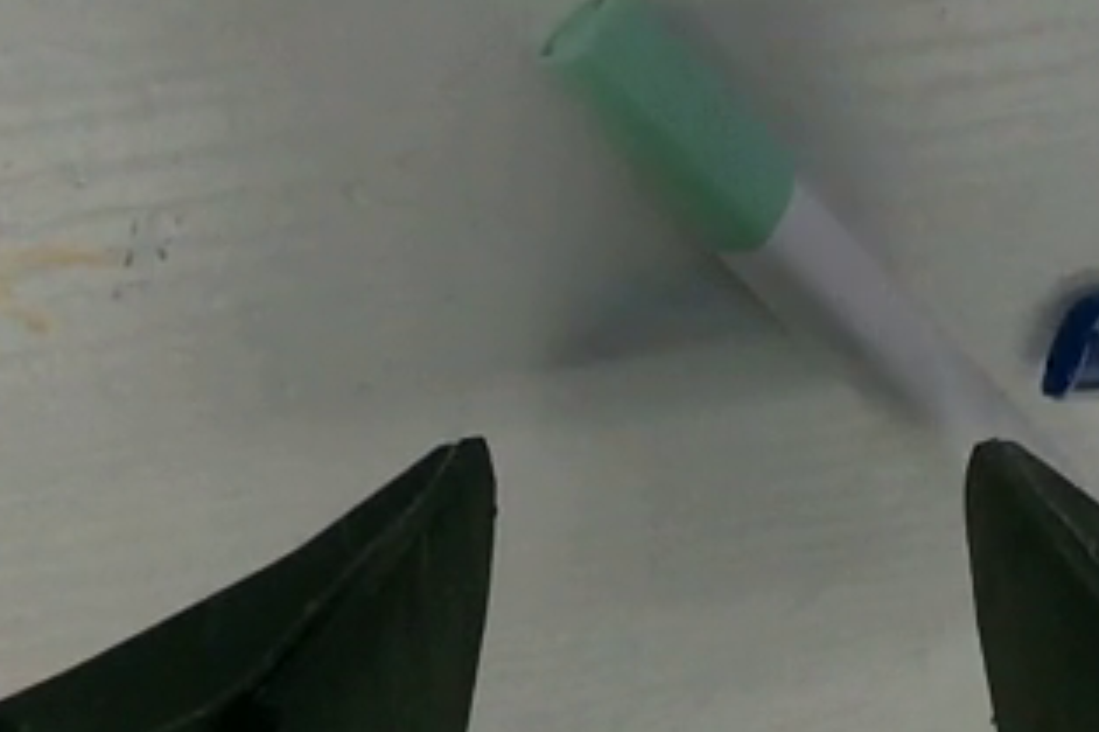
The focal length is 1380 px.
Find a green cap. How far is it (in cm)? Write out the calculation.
Pixel: (722, 169)
Edges: (575, 11), (775, 227)
Size in pixels = √((775 - 575)² + (227 - 11)²) = 294 px
Real size ≈ 3.1 cm
Distance = focal length · real size / size in pixels = 1380 · 3.1 / 294 = 14.6 cm
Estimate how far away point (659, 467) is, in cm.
17.4
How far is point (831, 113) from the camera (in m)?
0.157
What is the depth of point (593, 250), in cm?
16.0
